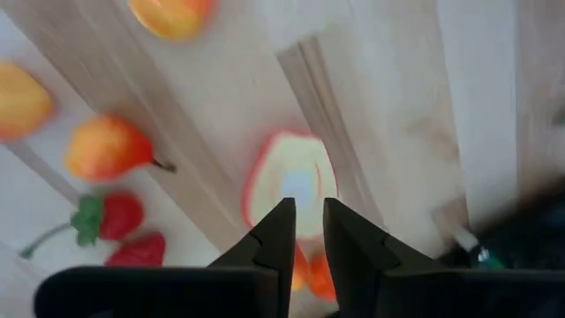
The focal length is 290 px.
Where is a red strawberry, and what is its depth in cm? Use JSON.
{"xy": [142, 253], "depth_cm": 16.1}
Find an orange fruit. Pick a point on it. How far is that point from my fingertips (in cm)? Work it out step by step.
Where the fingertips would meet: at (311, 209), depth ~ 10.9 cm
Orange fruit: at (173, 18), depth ~ 10.3 cm
Forward = object depth - fingertip depth = 10.3 - 10.9 = -0.6 cm
Right of the fingertips ~ -5.0 cm
Down from the fingertips ~ -7.0 cm
Straight-line distance = sqrt(forward**2 + right**2 + down**2) = sqrt((-0.6)**2 + (-5.0)**2 + (-7.0)**2) = 8.6 cm
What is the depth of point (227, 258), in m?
0.062
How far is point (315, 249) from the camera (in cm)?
20.9
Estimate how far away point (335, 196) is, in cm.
19.1
